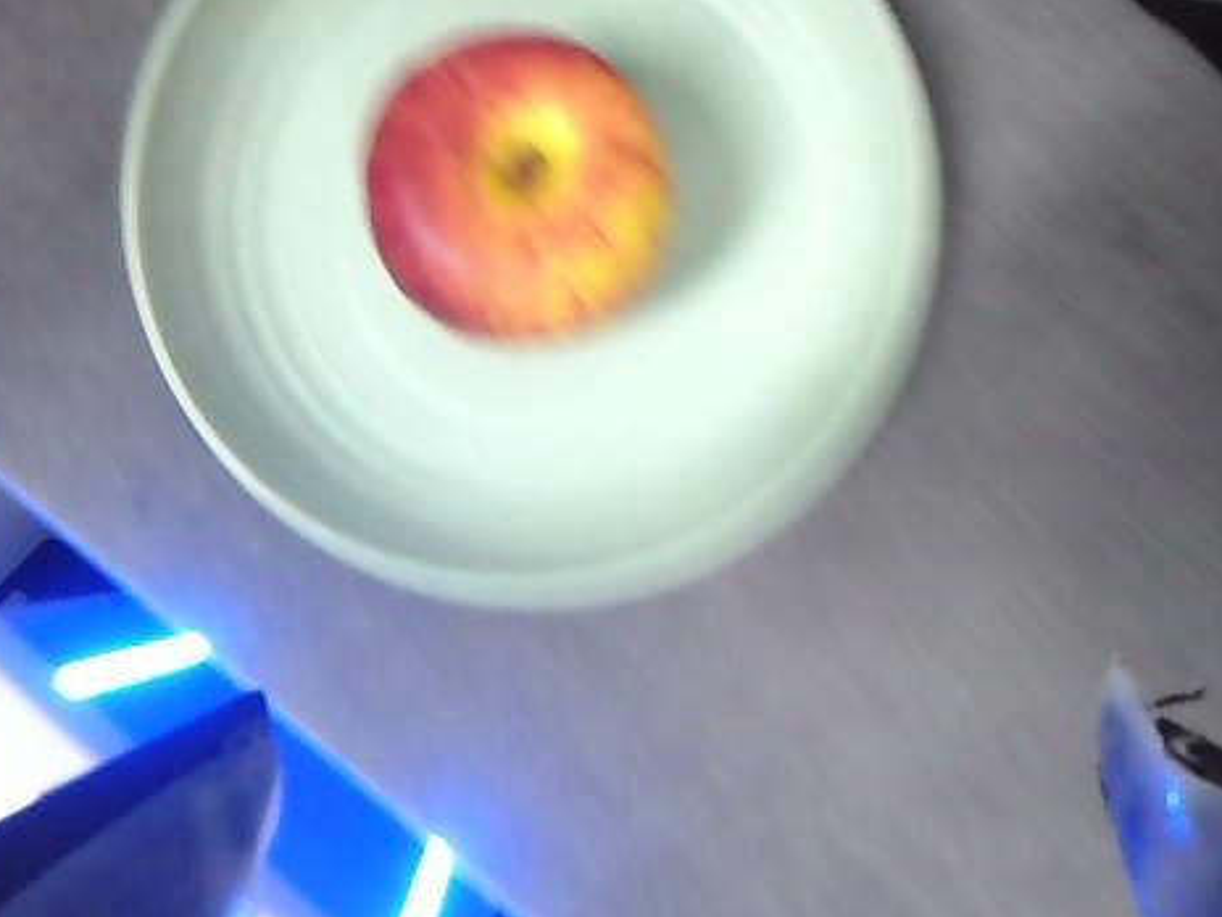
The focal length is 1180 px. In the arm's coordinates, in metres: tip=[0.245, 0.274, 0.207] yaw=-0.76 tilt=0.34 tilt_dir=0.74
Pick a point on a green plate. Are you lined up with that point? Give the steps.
Green plate: pixel (593, 467)
Where the gripper would land: (678, 575)
Error right in the picture ~ -0.023 m
Error up in the picture ~ 0.027 m
Picture right, in the arm's axes = (cos(yaw), sin(yaw)) = (cos(-0.76), sin(-0.76)) = (0.725, -0.689)
Picture up, in the arm's axes = (-sin(yaw), cos(yaw)) = (0.689, 0.725)
Move = error right * picture right + error up * picture up = -0.023 * (0.725, -0.689) + 0.027 * (0.689, 0.725) = (0.002, 0.035) m
Target = tip + move = (0.245, 0.274) + (0.002, 0.035) = (0.247, 0.309) m
Length of the move = sqrt(0.002**2 + 0.035**2) = 0.035 m
Lined up (within 0.02 m)? 0.035 >= 0.02, so no
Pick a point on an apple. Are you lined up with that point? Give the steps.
Apple: pixel (517, 159)
Where the gripper would land: (678, 575)
Error right in the picture ~ -0.036 m
Error up in the picture ~ 0.093 m
Picture right, in the arm's axes = (cos(yaw), sin(yaw)) = (cos(-0.76), sin(-0.76)) = (0.725, -0.689)
Picture up, in the arm's axes = (-sin(yaw), cos(yaw)) = (0.689, 0.725)
Move = error right * picture right + error up * picture up = -0.036 * (0.725, -0.689) + 0.093 * (0.689, 0.725) = (0.038, 0.092) m
Target = tip + move = (0.245, 0.274) + (0.038, 0.092) = (0.283, 0.366) m
Length of the move = sqrt(0.038**2 + 0.092**2) = 0.100 m
Lined up (within 0.02 m)? 0.100 >= 0.02, so no
